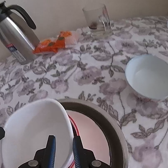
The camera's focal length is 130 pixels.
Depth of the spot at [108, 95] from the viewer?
About 11.6 inches.
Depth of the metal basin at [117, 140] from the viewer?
About 6.9 inches.
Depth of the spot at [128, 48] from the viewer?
About 14.5 inches.
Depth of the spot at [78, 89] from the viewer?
About 12.9 inches.
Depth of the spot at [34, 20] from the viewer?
About 19.9 inches.
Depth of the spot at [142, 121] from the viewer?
About 9.3 inches.
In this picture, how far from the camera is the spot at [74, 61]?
About 15.7 inches.
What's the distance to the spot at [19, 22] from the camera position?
About 15.3 inches.
